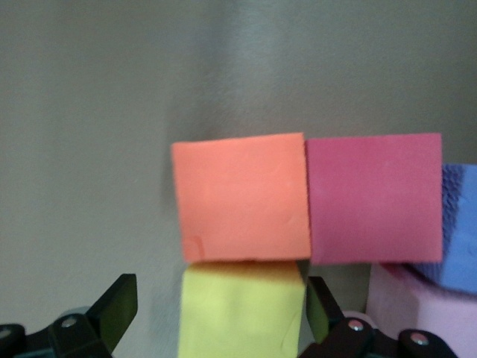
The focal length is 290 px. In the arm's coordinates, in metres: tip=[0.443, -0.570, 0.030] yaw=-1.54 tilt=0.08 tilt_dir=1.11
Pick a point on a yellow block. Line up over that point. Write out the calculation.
Yellow block: pixel (241, 312)
Spot straight below the gripper: (222, 291)
Gap right in the image ≈ 0.013 m
Gap up in the image ≈ 0.001 m
Image right, in the arm's axes = (cos(yaw), sin(yaw)) = (cos(-1.54), sin(-1.54)) = (0.031, -1.000)
Image up, in the arm's axes = (-sin(yaw), cos(yaw)) = (1.000, 0.031)
Move = gap right × image right + gap up × image up = 0.013 × (0.031, -1.000) + 0.001 × (1.000, 0.031) = (0.001, -0.013) m
Goal = tip + move = (0.443, -0.570) + (0.001, -0.013) = (0.444, -0.583) m
Distance to move = √(0.001² + (-0.013)²) = 0.013 m
Lined up before moving (within 0.02 m)? 0.013 < 0.02, so yes
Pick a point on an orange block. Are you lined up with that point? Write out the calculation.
Orange block: pixel (242, 193)
Spot straight below the gripper: (222, 291)
Gap right in the image ≈ 0.015 m
Gap up in the image ≈ 0.058 m
Image right, in the arm's axes = (cos(yaw), sin(yaw)) = (cos(-1.54), sin(-1.54)) = (0.031, -1.000)
Image up, in the arm's axes = (-sin(yaw), cos(yaw)) = (1.000, 0.031)
Move = gap right × image right + gap up × image up = 0.015 × (0.031, -1.000) + 0.058 × (1.000, 0.031) = (0.058, -0.013) m
Goal = tip + move = (0.443, -0.570) + (0.058, -0.013) = (0.501, -0.583) m
Distance to move = √(0.058² + (-0.013)²) = 0.059 m
Lined up (within 0.02 m)? 0.059 ≥ 0.02, so no
